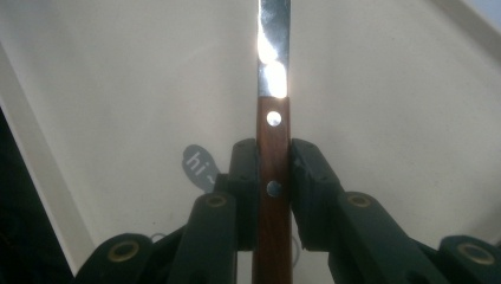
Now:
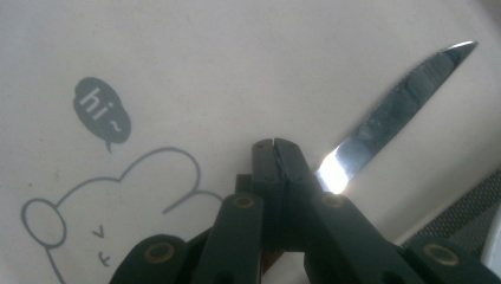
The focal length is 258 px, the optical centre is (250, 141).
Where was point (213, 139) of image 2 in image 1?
hidden
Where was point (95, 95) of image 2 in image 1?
[196, 157]
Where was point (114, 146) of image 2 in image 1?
hidden
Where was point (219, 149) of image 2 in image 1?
hidden
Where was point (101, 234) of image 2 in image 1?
hidden
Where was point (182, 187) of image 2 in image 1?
hidden
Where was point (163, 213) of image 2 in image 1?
hidden
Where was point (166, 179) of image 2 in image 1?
hidden
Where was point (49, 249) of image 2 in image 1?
hidden
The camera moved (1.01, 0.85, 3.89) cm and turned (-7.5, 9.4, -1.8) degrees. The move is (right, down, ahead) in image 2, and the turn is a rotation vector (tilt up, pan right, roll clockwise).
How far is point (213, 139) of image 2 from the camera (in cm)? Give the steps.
Match in image 1: hidden, so can't triangulate
Estimated depth ≈ 11.5 cm
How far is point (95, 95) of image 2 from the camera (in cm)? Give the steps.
Match in image 1: (196, 157)
Lens distortion: small
With the camera's turn undone = (196, 157) rotated by (7.5, -9.4, 1.8) degrees = (150, 121)
Shift in x = 150 - 95 = 55 px
Pixels from centre = 150 - 250 = -100 px
Depth = (focal length · move right - pixels from centre · move ahead) / shift = (258 · 1.01 - (-100) · 3.89) / 55 = (260.58 - (-389)) / 55 = 649.58 / 55 = 11.8 cm
